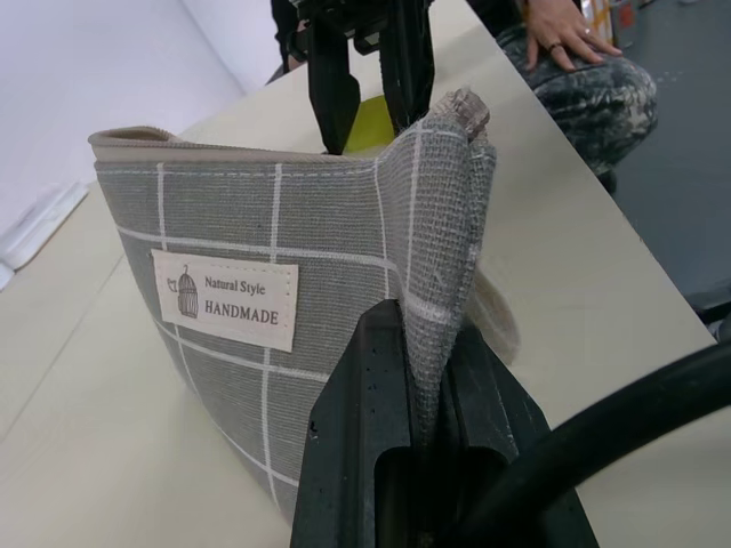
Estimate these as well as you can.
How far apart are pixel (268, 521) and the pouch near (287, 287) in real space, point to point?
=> Pixel (268, 521) and the pouch near (287, 287) are 8.8 centimetres apart.
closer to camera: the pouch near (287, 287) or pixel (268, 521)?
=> Between the pouch near (287, 287) and pixel (268, 521), the one that comes first in depth is the pouch near (287, 287).
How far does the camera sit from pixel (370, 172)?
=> Looking through the camera, pixel (370, 172) is about 10.4 centimetres away.
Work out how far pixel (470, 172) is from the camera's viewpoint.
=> Pixel (470, 172) lies at roughly 7.1 centimetres from the camera.
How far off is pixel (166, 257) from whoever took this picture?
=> The depth of pixel (166, 257) is 15.6 centimetres.
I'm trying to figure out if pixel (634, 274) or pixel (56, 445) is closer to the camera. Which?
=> Between pixel (634, 274) and pixel (56, 445), the one that comes first in depth is pixel (634, 274).
